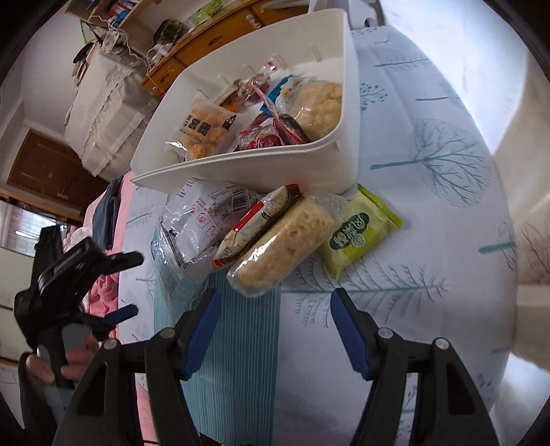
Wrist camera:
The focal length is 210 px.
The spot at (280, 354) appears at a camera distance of 17.7 centimeters.
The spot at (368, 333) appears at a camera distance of 7.4 centimeters.
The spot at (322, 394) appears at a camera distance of 14.8 centimeters.
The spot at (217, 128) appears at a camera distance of 23.1 centimeters.
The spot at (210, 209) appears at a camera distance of 16.0 centimeters.
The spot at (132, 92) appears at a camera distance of 89.8 centimeters.
